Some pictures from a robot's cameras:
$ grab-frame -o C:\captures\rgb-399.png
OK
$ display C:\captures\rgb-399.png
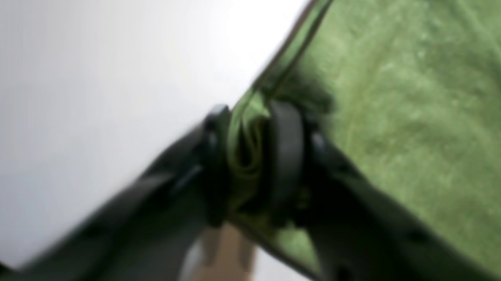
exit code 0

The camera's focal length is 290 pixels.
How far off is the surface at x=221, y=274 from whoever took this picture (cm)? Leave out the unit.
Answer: 10.9
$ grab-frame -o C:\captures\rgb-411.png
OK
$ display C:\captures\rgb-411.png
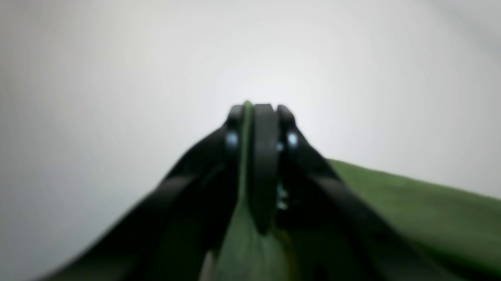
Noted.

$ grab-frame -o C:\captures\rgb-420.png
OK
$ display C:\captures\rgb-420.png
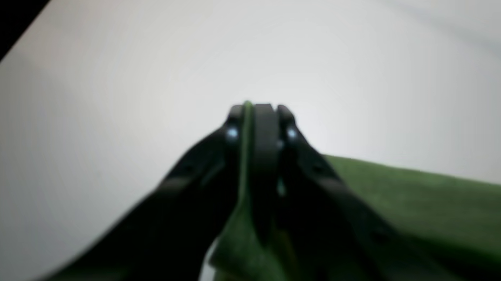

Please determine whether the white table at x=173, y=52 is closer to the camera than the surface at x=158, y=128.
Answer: No
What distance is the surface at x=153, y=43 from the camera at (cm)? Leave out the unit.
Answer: 29.2
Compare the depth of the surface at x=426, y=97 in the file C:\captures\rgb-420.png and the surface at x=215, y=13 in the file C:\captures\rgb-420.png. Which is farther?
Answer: surface at x=215, y=13 in the file C:\captures\rgb-420.png
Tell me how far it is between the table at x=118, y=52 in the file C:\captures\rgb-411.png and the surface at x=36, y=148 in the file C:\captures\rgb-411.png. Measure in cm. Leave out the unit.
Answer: 9.3
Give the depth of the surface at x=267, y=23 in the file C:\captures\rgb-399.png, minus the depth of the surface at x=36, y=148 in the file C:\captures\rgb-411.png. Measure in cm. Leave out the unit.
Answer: -10.1
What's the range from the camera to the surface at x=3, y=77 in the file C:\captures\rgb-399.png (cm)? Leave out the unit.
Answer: 9.4
